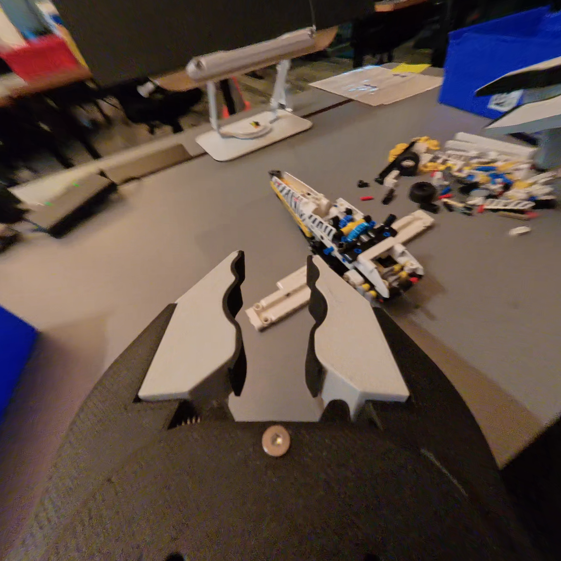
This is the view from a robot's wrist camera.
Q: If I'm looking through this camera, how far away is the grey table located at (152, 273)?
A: 29.1cm
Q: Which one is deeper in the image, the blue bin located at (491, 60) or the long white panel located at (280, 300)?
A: the blue bin
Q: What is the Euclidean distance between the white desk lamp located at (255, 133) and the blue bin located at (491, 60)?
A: 40.9cm
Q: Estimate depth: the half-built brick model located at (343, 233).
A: 20.6cm
